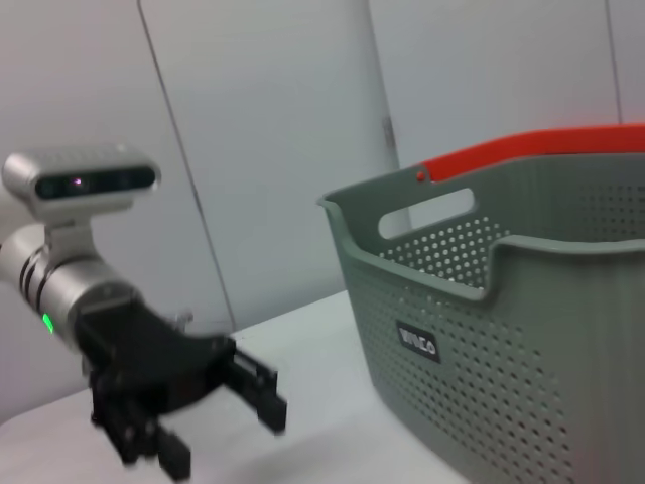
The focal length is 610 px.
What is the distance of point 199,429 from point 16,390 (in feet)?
1.074

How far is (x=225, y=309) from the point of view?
89.7 centimetres

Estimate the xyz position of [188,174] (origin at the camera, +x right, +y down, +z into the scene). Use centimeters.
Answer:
(-19.1, -9.5, 84.0)

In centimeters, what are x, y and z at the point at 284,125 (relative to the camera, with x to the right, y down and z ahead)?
(-6.2, -16.9, 86.9)

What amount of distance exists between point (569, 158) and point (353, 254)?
0.250m

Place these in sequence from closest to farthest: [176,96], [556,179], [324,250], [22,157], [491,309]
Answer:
[491,309] < [22,157] < [556,179] < [176,96] < [324,250]

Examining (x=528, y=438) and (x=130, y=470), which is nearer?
(x=528, y=438)

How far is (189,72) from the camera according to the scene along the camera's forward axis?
0.813 metres

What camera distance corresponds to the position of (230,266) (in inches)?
34.85

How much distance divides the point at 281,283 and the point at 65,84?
0.394m

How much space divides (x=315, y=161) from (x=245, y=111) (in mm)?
125

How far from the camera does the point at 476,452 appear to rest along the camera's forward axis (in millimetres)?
410

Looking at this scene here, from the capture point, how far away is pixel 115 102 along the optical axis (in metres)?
0.790

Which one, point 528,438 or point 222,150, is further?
point 222,150

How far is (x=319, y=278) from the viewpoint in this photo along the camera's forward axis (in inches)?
36.77

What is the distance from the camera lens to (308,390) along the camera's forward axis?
639mm

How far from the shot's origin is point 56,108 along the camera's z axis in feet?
2.518

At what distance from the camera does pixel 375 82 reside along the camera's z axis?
897 millimetres

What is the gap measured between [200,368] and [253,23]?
1.847 ft

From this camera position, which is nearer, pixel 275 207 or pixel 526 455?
pixel 526 455

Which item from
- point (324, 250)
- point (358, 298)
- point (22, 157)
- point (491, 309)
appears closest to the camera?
point (491, 309)

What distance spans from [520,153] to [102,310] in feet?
1.389

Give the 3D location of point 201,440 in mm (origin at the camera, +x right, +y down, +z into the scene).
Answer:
(-124, 191, 597)
